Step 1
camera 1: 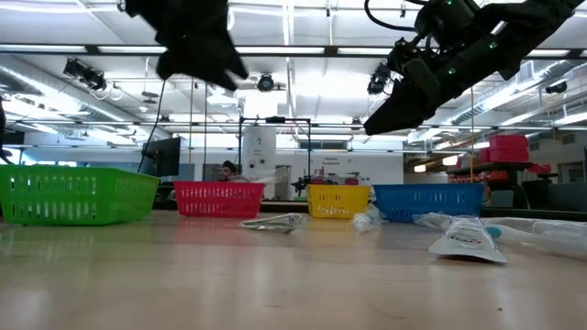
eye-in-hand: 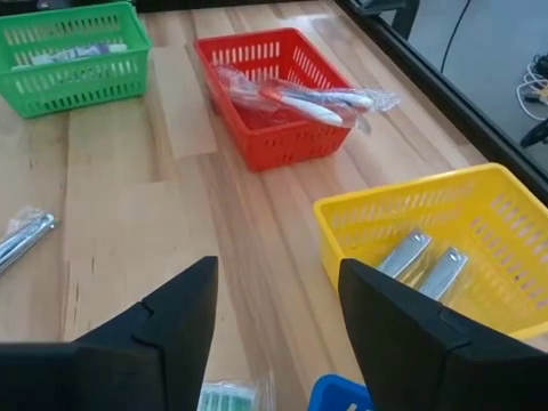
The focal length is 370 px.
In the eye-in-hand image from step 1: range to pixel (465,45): 2.392 m
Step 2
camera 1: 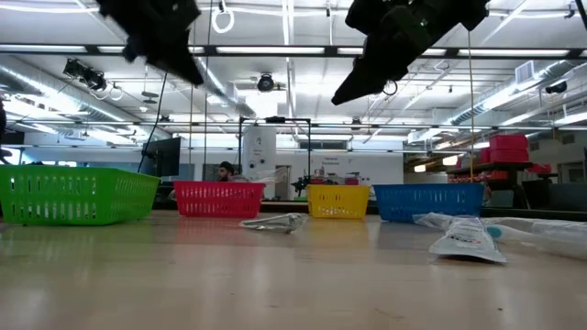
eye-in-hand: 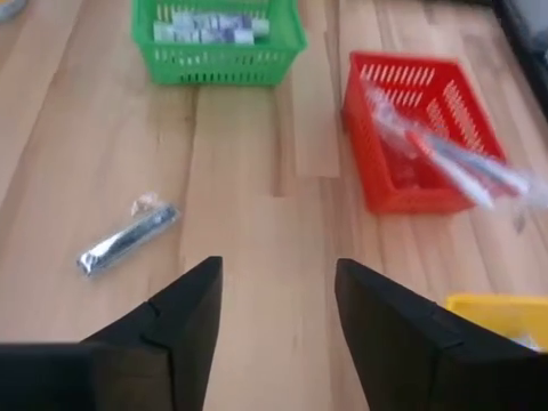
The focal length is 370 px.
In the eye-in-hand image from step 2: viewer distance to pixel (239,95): 0.367 m
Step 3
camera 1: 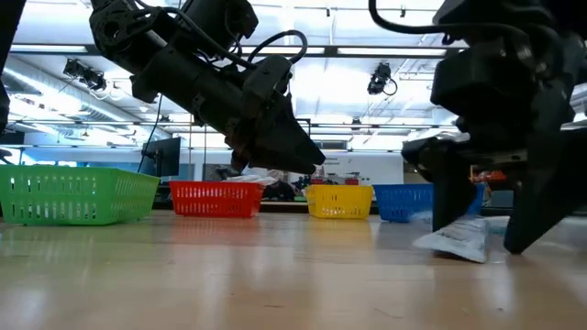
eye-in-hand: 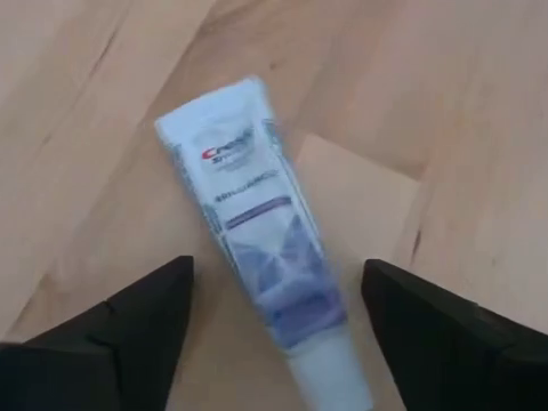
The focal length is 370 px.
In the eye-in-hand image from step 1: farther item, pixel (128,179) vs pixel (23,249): Pixel (128,179)
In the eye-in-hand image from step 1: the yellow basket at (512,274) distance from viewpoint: 0.273 m
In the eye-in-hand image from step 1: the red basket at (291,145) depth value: 0.314 m
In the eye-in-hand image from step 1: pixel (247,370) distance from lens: 0.223 m
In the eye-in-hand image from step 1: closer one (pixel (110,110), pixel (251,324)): Pixel (251,324)
